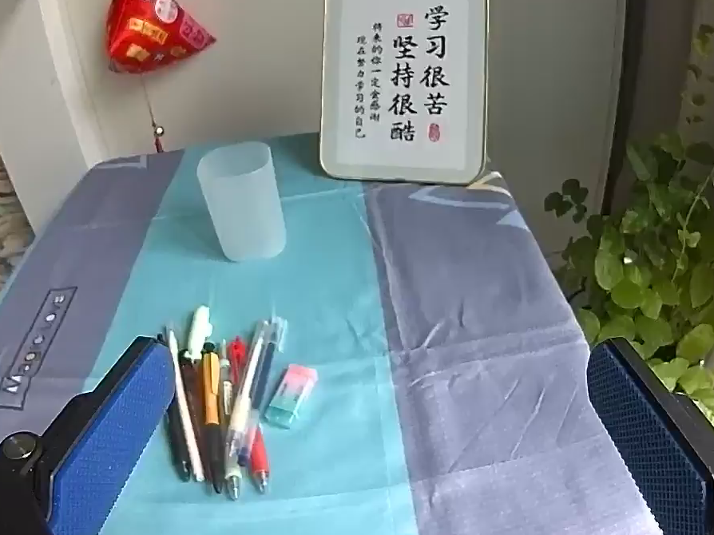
1. Sweeping upward from the bottom border of the picture, would the framed calligraphy sign be reached before the upright frosted plastic cup?
(A) no
(B) yes
(A) no
2. For someone opposite the camera, to bring the framed calligraphy sign closer to the leafy plant, should I say move it to your left or right?
(A) left
(B) right
(A) left
3. To widen the gap between the upright frosted plastic cup and the framed calligraphy sign by nudging only the framed calligraphy sign, which side of the framed calligraphy sign do you touch, left or right, in the camera's view?
(A) left
(B) right
(A) left
4. Would the left arm have the shorter reach to the upright frosted plastic cup, if arms stood at the photo's left and right edges?
(A) yes
(B) no
(A) yes
5. If each half of the frame held a separate inventory, which half's inventory, right or left, would contain the leafy plant?
(A) right
(B) left
(A) right
6. Which of the framed calligraphy sign or the upright frosted plastic cup would throw a shadow covering more area if both stood equally far from a single light?
(A) the framed calligraphy sign
(B) the upright frosted plastic cup
(A) the framed calligraphy sign
